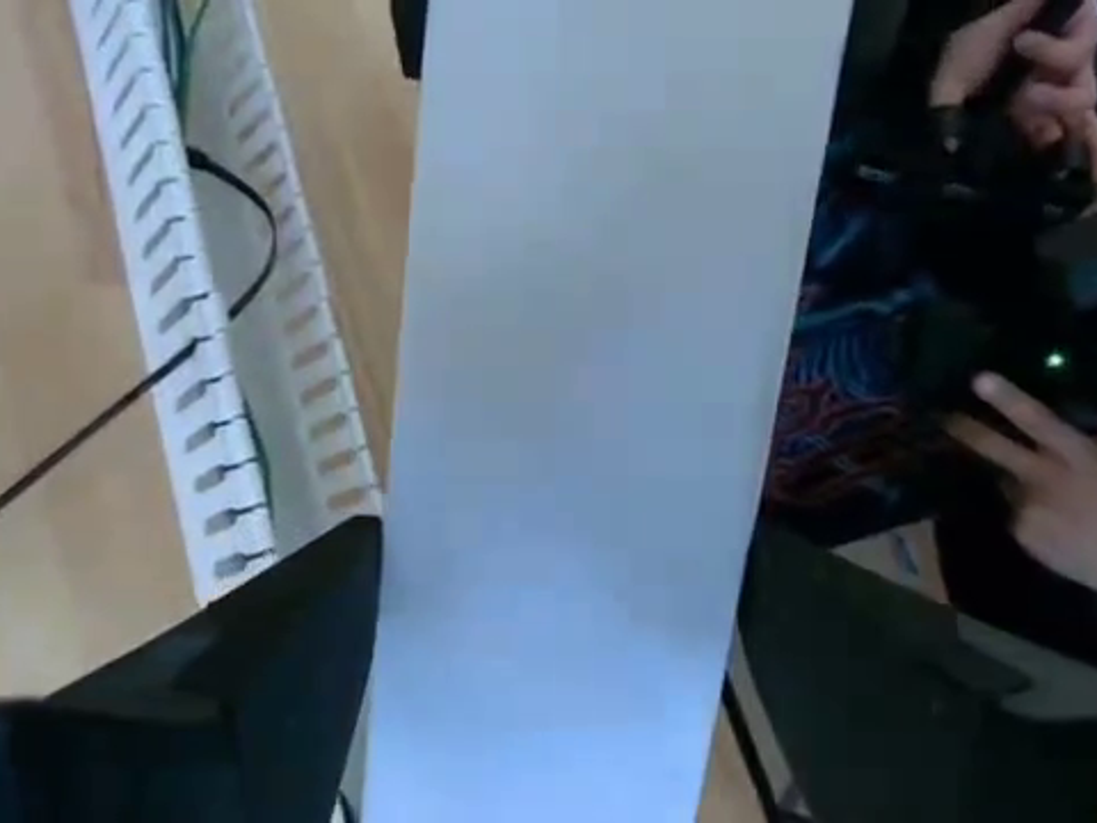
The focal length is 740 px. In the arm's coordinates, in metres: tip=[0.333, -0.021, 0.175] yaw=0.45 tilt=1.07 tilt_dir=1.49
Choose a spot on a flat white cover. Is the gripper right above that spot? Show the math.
Flat white cover: pixel (609, 344)
Spot straight below the gripper: (557, 546)
Offset right in the image ≈ -0.015 m (measured parallel to the ground, though from here the point appears right of the landing spot)
Offset up in the image ≈ 0.017 m
Image right, in the arm's axes = (cos(yaw), sin(yaw)) = (cos(0.45), sin(0.45)) = (0.900, 0.435)
Image up, in the arm's axes = (-sin(yaw), cos(yaw)) = (-0.435, 0.900)
Move = offset right × image right + offset up × image up = -0.015 × (0.900, 0.435) + 0.017 × (-0.435, 0.900) = (-0.021, 0.009) m
New position = tip + move = (0.333, -0.021) + (-0.021, 0.009) = (0.312, -0.012) m
Distance to move = √((-0.021)² + 0.009²) = 0.023 m
Lined up (within 0.02 m)? 0.023 ≥ 0.02, so no
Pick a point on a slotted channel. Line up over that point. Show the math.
Slotted channel: pixel (220, 424)
Spot straight below the gripper: (557, 546)
Offset right in the image ≈ -0.003 m
Offset up in the image ≈ 0.074 m
Image right, in the arm's axes = (cos(yaw), sin(yaw)) = (cos(0.45), sin(0.45)) = (0.900, 0.435)
Image up, in the arm's axes = (-sin(yaw), cos(yaw)) = (-0.435, 0.900)
Move = offset right × image right + offset up × image up = -0.003 × (0.900, 0.435) + 0.074 × (-0.435, 0.900) = (-0.035, 0.065) m
New position = tip + move = (0.333, -0.021) + (-0.035, 0.065) = (0.298, 0.044) m
Distance to move = √((-0.035)² + 0.065²) = 0.074 m
Lined up before moving (within 0.02 m)? 0.074 ≥ 0.02, so no
